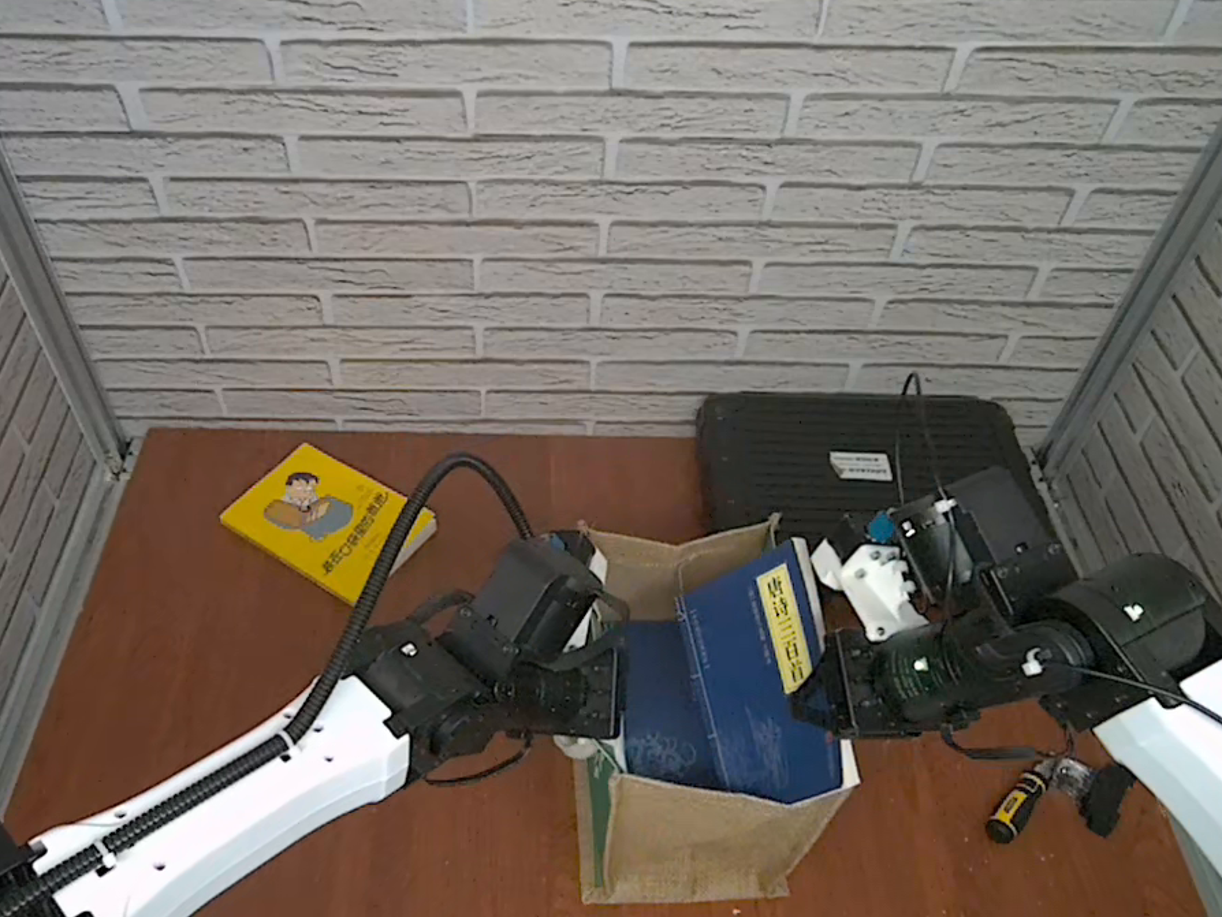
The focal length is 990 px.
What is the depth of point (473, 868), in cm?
89.9
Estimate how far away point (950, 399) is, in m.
1.20
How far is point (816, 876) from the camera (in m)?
0.90
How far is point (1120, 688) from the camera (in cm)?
45.5
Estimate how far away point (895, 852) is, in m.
0.92
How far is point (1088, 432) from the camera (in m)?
1.21
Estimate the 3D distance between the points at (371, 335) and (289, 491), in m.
0.21
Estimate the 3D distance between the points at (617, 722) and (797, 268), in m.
0.63
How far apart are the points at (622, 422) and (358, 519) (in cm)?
35.1
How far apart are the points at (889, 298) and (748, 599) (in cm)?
53.2
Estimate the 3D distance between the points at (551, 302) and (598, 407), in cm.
16.2
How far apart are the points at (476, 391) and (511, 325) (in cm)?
10.6
